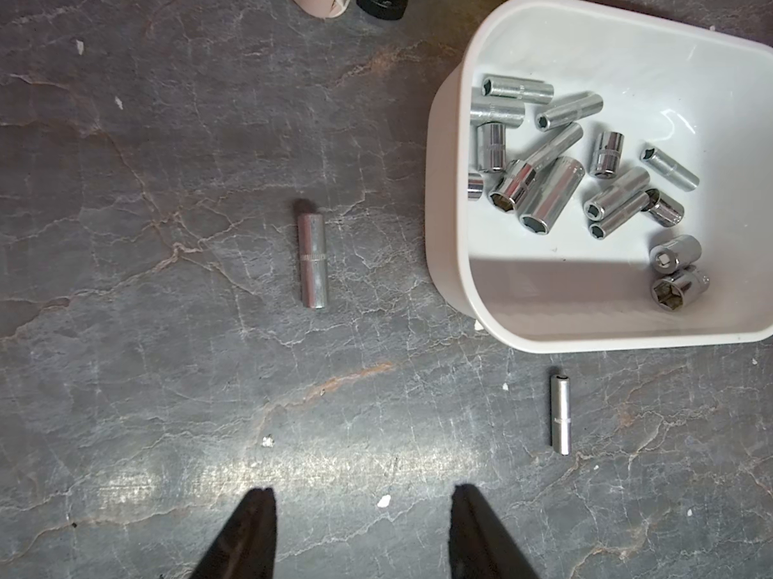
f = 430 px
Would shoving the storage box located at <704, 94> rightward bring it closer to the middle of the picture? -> no
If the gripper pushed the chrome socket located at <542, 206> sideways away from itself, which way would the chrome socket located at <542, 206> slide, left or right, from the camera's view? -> right
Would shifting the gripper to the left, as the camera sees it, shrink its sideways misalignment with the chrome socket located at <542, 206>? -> no
